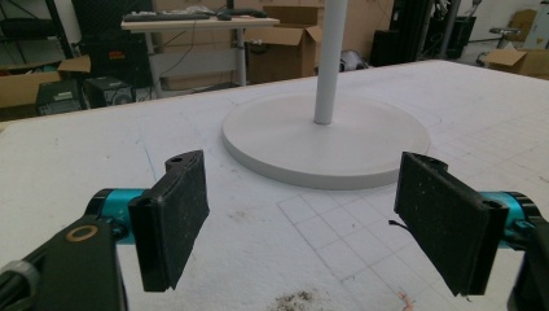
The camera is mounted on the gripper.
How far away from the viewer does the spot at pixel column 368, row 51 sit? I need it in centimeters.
Approximately 313.3 centimeters
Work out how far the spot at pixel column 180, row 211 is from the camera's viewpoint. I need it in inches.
Approximately 3.1 inches
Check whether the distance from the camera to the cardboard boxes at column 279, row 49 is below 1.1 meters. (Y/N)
N
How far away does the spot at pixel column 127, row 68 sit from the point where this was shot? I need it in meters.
Approximately 2.266 meters
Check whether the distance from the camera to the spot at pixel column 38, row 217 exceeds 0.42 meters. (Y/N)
N
